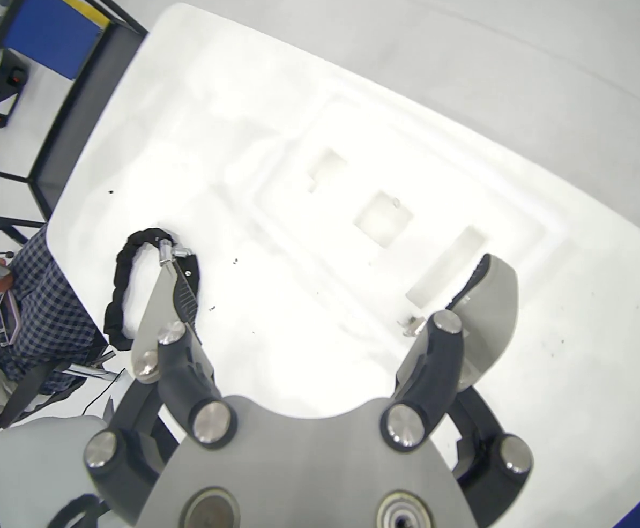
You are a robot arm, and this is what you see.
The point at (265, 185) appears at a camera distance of 0.328 m.
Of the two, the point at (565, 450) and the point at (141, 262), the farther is the point at (141, 262).
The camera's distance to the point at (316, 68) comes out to 0.336 m.
